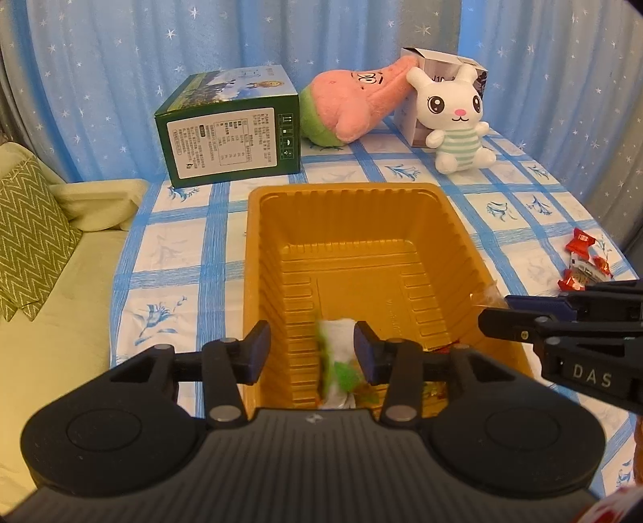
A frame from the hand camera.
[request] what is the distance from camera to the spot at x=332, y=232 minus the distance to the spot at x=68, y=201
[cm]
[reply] -43.6
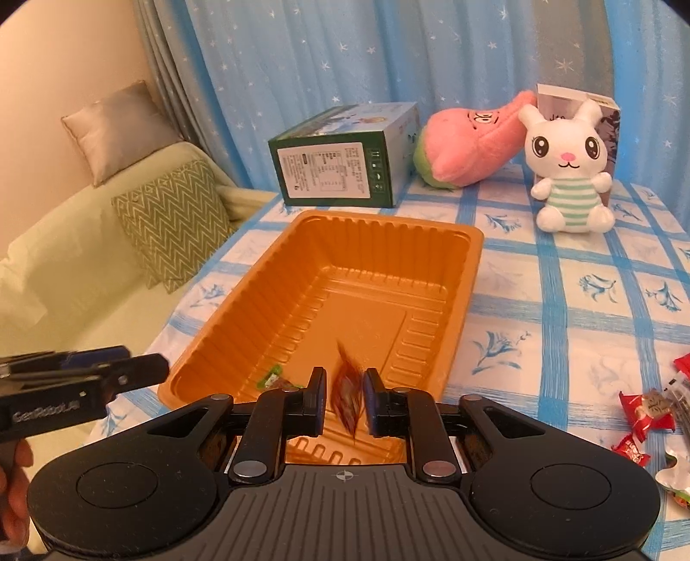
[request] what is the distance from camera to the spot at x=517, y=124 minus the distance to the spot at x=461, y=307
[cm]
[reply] 14.5
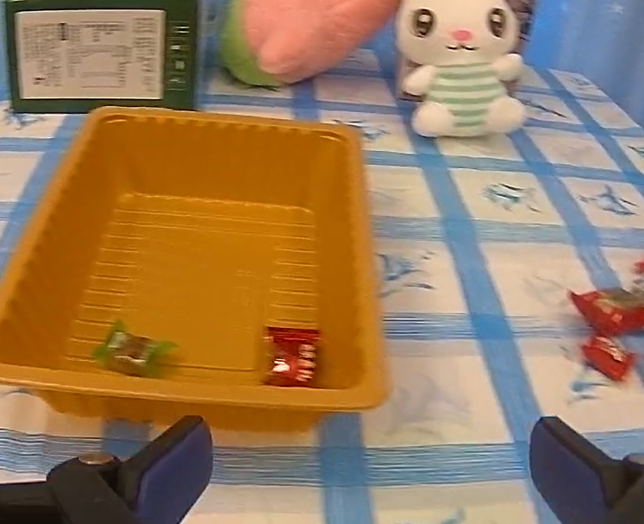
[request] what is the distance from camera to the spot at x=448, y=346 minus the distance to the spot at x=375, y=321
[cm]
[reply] 8.2
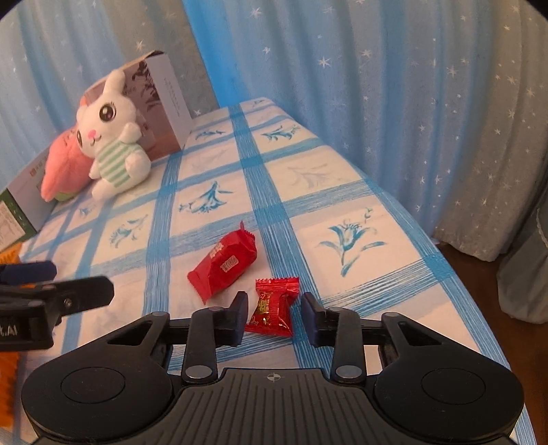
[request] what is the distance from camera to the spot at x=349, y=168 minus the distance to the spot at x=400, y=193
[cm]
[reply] -48.8
